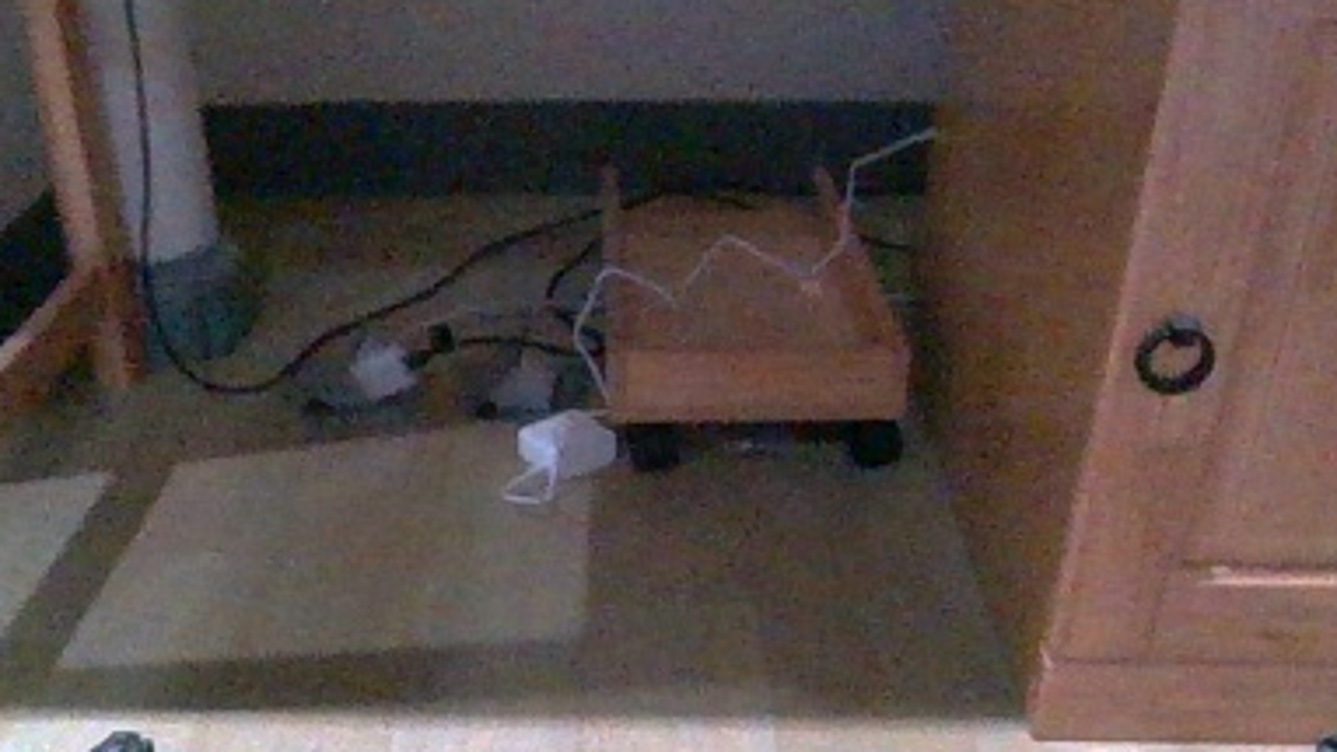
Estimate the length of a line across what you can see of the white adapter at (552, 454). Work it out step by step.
Physical size ≈ 8.8 cm
Opposite edges: (515, 476), (603, 425)
Apparent size = √((603 − 515)² + (476 − 425)²) = 102 px
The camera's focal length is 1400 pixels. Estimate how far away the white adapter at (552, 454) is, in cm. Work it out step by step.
Depth = focal length × physical size / apparent size = 1400 × 8.8 / 102 = 120.8 cm
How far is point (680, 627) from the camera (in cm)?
100.8
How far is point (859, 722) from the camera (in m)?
0.919
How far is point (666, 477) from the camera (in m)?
1.179
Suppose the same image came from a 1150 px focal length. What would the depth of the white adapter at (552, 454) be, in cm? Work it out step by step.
Depth = focal length × physical size / apparent size = 1150 × 8.8 / 102 = 99.2 cm
